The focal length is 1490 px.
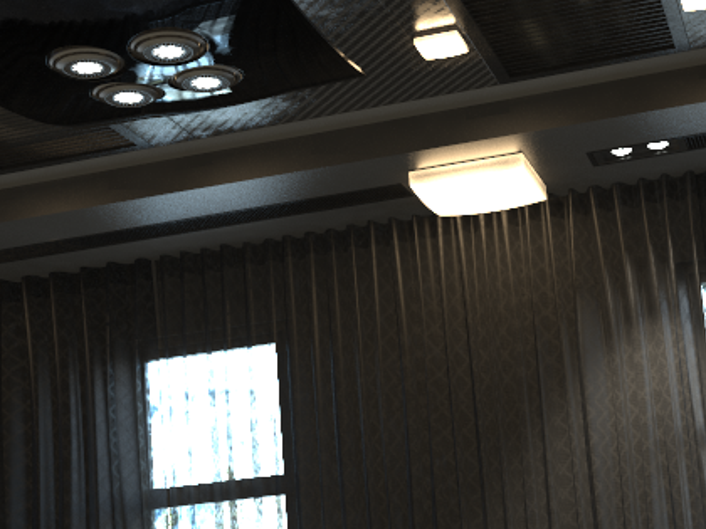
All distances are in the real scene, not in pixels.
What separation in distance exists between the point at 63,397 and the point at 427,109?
7.88 ft

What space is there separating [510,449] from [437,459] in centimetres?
33

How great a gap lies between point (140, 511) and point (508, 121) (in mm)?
2622

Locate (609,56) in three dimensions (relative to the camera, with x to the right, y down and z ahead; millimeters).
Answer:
(989, -800, 5788)

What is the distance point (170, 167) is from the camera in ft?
21.4

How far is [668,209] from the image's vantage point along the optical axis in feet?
21.4

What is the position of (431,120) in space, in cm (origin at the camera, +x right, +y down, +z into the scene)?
(32, -59, 620)

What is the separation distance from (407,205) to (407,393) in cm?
88

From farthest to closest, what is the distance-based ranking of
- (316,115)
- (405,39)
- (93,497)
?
(93,497) → (316,115) → (405,39)

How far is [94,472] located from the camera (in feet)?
23.3

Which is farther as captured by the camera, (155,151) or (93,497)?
(93,497)

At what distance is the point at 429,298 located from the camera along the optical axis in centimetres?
685

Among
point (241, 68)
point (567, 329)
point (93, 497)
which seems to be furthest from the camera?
point (93, 497)

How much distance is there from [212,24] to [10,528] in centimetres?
372

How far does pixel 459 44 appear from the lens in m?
5.44

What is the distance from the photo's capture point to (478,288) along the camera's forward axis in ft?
22.4

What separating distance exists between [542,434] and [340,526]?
3.44 ft

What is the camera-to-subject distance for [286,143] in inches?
251

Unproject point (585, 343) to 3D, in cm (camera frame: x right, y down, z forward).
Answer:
(102, 35, 650)

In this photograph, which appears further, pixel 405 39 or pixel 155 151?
pixel 155 151

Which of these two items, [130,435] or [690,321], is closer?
[690,321]

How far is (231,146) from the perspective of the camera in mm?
6448

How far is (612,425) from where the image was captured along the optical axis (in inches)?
256
